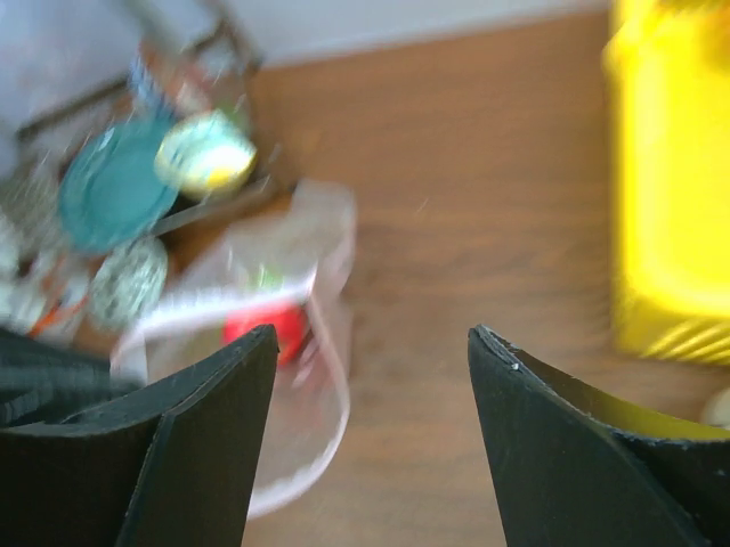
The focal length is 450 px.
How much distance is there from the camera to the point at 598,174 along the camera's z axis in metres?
0.451

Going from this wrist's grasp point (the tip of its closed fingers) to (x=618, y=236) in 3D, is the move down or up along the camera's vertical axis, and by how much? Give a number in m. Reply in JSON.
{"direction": "up", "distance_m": 0.060}

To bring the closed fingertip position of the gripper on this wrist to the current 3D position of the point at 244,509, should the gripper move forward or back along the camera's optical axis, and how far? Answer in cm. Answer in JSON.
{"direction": "back", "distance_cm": 3.4}

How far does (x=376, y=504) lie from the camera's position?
409 mm

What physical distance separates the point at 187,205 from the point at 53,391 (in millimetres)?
396

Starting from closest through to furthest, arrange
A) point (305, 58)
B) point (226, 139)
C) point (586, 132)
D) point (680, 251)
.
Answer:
point (680, 251) → point (586, 132) → point (226, 139) → point (305, 58)

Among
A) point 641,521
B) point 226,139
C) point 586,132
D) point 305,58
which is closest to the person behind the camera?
point 641,521

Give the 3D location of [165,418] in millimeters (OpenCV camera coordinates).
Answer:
(-34, 23, 73)

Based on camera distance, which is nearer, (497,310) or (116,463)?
(116,463)

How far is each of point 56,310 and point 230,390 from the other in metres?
0.669

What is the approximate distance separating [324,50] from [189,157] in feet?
0.842

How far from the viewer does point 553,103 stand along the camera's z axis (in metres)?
0.497

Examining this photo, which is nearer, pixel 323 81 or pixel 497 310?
pixel 497 310

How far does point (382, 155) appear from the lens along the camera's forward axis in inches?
21.54

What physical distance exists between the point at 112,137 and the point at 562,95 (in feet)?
1.947

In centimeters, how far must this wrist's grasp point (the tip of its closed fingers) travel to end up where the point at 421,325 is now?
31.1

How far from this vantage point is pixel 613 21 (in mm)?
508

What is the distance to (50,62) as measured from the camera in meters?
0.650

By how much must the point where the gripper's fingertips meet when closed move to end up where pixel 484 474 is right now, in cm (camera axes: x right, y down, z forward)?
(9.7, 15.1, 24.0)

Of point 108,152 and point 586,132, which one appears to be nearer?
point 586,132

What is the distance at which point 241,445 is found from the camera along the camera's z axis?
0.112 meters

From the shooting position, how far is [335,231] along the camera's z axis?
1.734ft

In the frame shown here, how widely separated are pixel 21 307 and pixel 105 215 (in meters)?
0.194

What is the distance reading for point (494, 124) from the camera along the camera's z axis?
20.12 inches

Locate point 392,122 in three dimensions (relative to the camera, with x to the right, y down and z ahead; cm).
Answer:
(2.3, -19.8, 56.1)

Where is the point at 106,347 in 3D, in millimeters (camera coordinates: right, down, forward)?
(-349, 87, 581)

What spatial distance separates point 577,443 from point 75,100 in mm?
843
